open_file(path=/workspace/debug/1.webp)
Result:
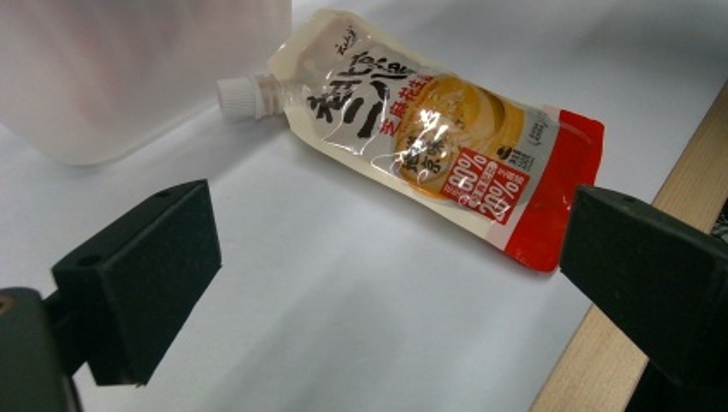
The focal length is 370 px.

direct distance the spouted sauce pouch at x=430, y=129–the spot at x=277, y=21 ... 0.094 m
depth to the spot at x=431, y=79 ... 0.182 m
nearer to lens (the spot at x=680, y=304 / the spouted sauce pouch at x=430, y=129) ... the spot at x=680, y=304
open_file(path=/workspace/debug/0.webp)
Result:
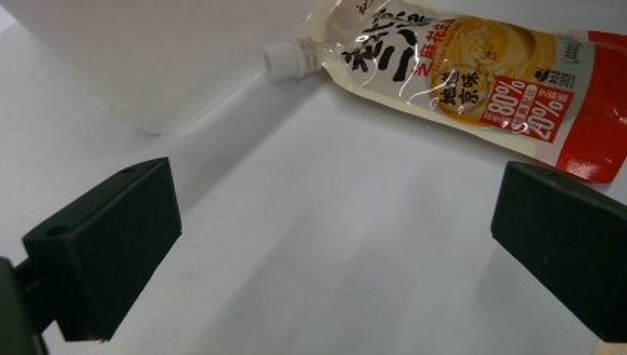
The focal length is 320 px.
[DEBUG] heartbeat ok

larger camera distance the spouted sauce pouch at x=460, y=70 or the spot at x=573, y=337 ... the spouted sauce pouch at x=460, y=70
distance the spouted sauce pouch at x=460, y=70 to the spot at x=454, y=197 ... 0.061 m
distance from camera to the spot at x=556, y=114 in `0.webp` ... 0.134 m
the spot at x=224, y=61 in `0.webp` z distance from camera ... 0.163 m
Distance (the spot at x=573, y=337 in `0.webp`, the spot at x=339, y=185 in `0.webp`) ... 0.099 m
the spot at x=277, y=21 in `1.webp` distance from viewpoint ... 0.184 m
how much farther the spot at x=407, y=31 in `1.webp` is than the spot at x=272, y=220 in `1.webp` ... 0.068 m
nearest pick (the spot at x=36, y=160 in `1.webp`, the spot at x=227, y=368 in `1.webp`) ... the spot at x=227, y=368 in `1.webp`
